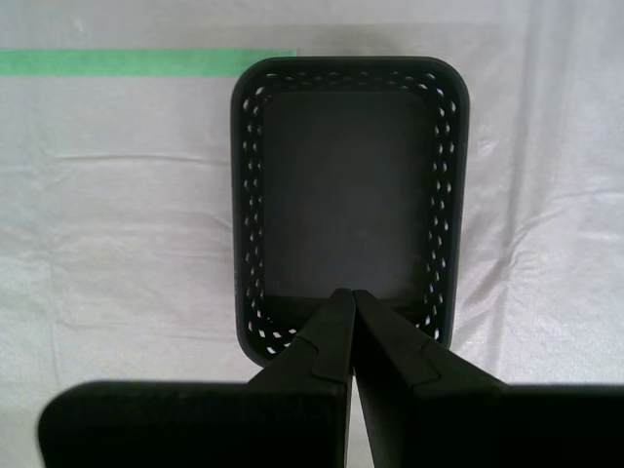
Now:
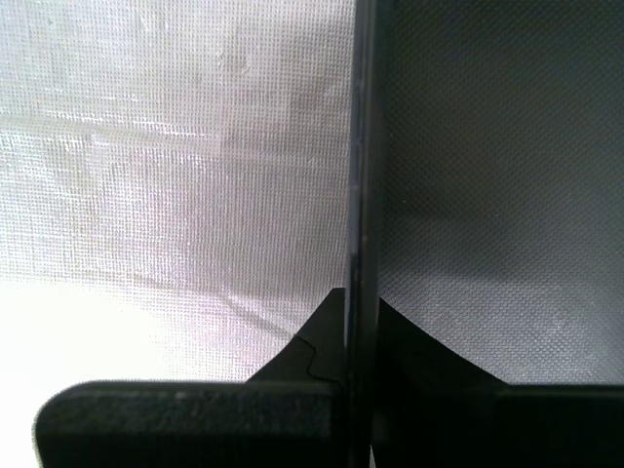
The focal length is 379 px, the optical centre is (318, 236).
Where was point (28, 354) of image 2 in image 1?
[142, 246]
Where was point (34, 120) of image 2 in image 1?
[146, 156]
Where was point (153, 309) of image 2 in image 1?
[187, 224]
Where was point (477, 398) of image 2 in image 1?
on the gripper
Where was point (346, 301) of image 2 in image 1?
on the gripper
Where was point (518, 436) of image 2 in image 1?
on the gripper
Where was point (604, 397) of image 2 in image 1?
on the gripper
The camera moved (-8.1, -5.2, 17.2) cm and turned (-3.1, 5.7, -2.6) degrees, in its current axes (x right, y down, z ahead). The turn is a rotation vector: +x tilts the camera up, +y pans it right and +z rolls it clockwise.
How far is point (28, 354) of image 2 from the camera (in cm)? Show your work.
Match in image 1: (142, 246)
Lens distortion: small
Without the rotation = (142, 246) rotated by (3.1, -5.7, 2.6) degrees = (94, 216)
Parallax in y = 216 - 354 = -138 px
Pixels from centre = 216 - 236 = -20 px
Depth = (focal length * move down - pixels from centre * move ahead) / parallax = (379 * (-5.2) - (-20) * 17.2) / (-138) = (-1970.8 - (-344)) / (-138) = -1626.8 / (-138) = 11.8 cm
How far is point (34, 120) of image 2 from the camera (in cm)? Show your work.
Match in image 1: (146, 156)
Lens distortion: small
Without the rotation = (146, 156) rotated by (3.1, -5.7, 2.6) degrees = (100, 120)
Parallax in x = 100 - 34 = 66 px
Pixels from centre = 100 - 318 = -218 px
Depth = (focal length * move right - pixels from centre * move ahead) / parallax = (379 * (-8.1) - (-218) * 17.2) / 66 = (-3069.9 - (-3749.6)) / 66 = 679.7 / 66 = 10.3 cm
